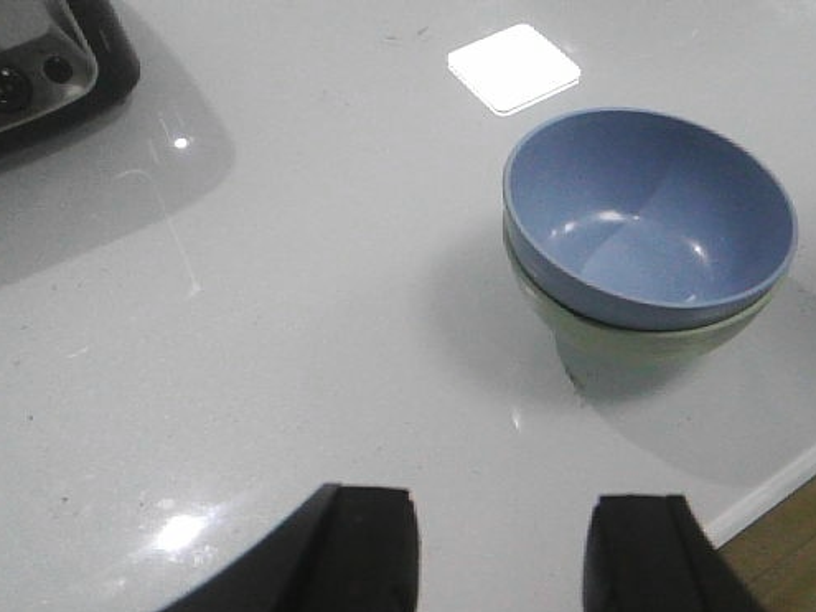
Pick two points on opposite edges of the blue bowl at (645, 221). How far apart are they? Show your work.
True size ≈ 13.3 cm
Opposite edges: (505, 220), (795, 220)
Apparent size = 795 − 505 = 290 px
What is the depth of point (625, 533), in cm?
10.4
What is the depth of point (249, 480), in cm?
36.7
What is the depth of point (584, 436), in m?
0.376
